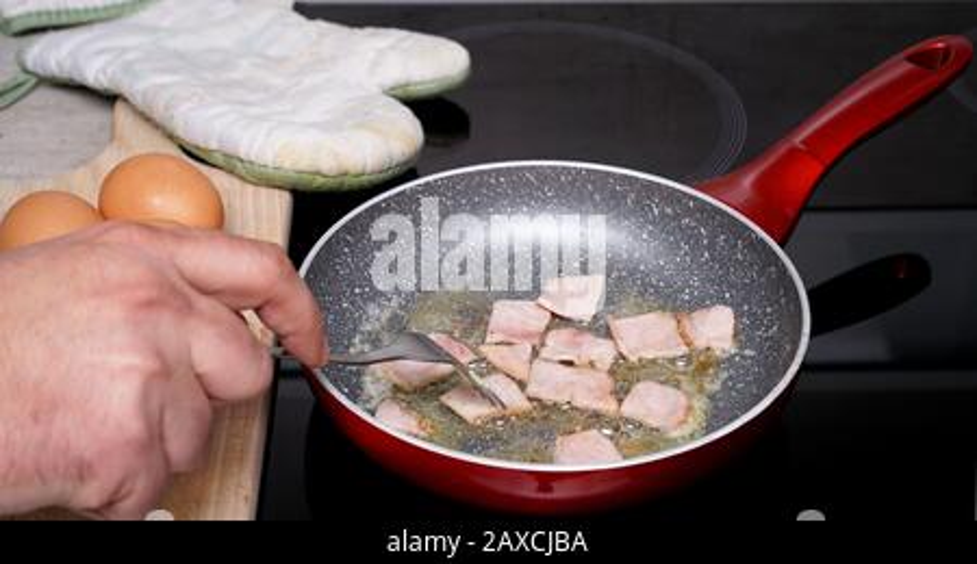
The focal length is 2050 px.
Question: wondering how long the brown egg at (161,194) is
Round it.
Answer: Probably 2 inches.

Question: wondering how long the red pan rim at (630,460) is
Round it.
Answer: Probably 8 inches.

Question: what is distance between the chopped ham piece at (483,404) and the brown egg at (161,194)
Round it.
Answer: Best guess: 7 inches.

